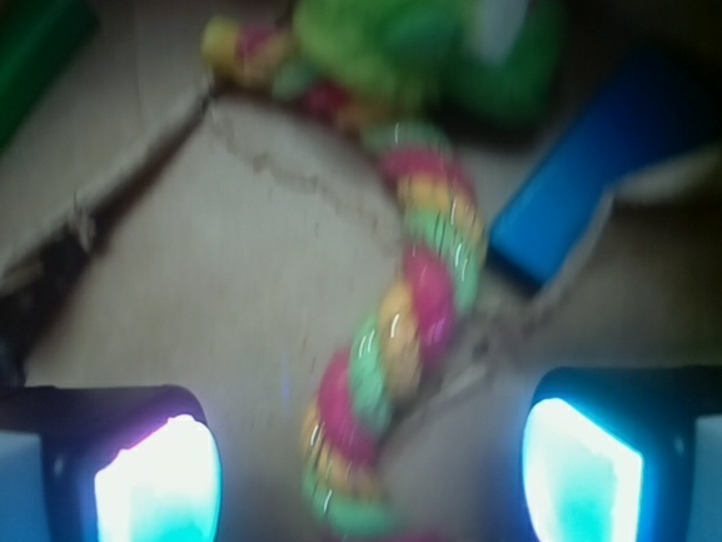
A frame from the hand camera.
Give me the range from the camera to the spot at pixel (x=656, y=29). (in cm) Answer in JSON. Answer: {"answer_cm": 9.7}
Range to the spot at pixel (x=443, y=483) (cm)? Answer in JSON. Answer: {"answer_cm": 9.7}
Say how far the spot at pixel (x=388, y=465) is from the spot at pixel (x=273, y=356). (in cm) Answer in JSON. Answer: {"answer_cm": 3.9}
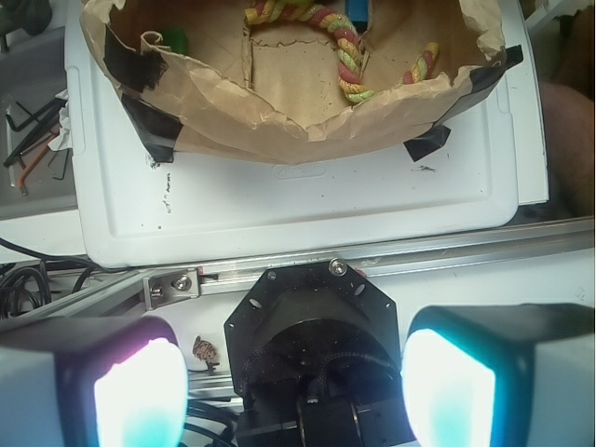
Give me the range from the camera to the paper bag @ (x=279, y=121). (in cm) Answer in JSON. Answer: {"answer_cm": 14.8}
Range to the spot at pixel (x=227, y=138) (cm)? Answer in JSON. Answer: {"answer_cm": 16.9}
Say how far the paper bag @ (x=279, y=121) is from the spot at pixel (x=421, y=223). (in cm) Answer in JSON. Answer: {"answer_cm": 18.8}
